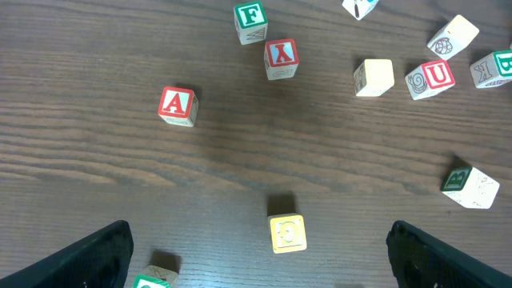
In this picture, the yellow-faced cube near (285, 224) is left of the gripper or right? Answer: right
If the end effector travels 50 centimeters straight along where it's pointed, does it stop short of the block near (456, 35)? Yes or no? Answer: no
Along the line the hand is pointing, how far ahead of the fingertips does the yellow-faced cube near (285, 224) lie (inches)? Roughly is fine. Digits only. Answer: 4
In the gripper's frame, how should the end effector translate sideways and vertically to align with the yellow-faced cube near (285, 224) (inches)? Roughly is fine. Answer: 1 to the right, 4 down
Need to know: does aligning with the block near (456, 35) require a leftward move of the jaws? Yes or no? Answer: no
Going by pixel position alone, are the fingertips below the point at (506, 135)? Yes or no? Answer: yes
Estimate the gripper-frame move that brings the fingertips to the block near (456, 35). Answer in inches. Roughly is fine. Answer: 9 to the right, 2 up, 9 forward
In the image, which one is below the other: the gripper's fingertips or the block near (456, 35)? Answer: the gripper's fingertips
